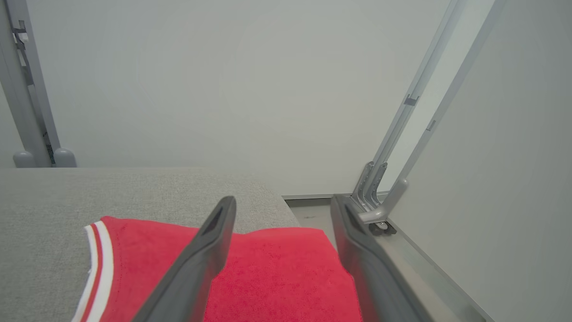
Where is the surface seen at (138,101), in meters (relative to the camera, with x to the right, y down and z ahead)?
(-0.345, -0.139, 0.550)

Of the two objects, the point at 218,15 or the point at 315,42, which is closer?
the point at 218,15

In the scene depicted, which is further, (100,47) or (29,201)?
(100,47)

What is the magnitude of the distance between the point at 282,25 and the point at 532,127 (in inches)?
22.79

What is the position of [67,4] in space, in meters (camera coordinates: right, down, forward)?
(-0.407, -0.293, 0.430)

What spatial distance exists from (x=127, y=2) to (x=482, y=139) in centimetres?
81.2

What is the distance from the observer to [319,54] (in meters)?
0.66

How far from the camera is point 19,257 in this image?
0.19 meters

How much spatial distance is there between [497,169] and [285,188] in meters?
0.58

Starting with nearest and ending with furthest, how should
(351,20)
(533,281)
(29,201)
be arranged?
(29,201), (533,281), (351,20)

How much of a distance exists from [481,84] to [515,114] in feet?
0.34

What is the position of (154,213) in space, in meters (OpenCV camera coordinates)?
(-0.163, 0.065, 0.280)

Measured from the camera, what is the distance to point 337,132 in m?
0.81

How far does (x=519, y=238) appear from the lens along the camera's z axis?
1.543ft

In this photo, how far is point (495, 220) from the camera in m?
0.51

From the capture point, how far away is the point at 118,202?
0.28 metres

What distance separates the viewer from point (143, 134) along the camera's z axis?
0.59m

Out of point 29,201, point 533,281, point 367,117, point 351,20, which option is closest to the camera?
point 29,201

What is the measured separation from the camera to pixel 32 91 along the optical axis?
1.518ft

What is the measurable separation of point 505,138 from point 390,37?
40.4 centimetres

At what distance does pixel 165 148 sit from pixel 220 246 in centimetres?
62.8

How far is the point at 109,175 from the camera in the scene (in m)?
0.34
